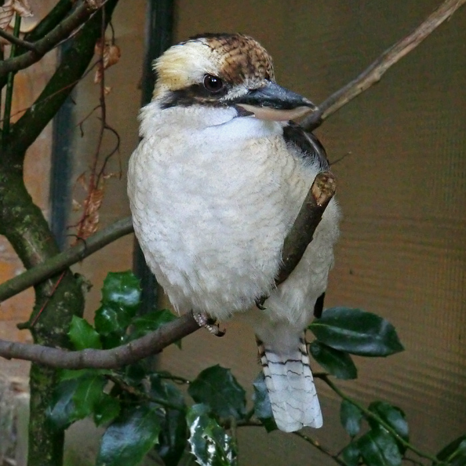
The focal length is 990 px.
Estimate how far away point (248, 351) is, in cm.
118.6
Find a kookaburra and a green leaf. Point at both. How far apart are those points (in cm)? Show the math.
Kookaburra: at (234, 204), depth ≈ 76.0 cm
Green leaf: at (356, 332), depth ≈ 93.1 cm
Gap in the image plane ≈ 16.2 cm
Depth gap = 93.1 − 76.0 = 17.1 cm
Distance = √(gap in the image plane² + depth gap²) = √(16.2² + 17.1²) = 23.6 cm
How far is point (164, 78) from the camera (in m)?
0.806
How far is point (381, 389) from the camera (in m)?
1.032
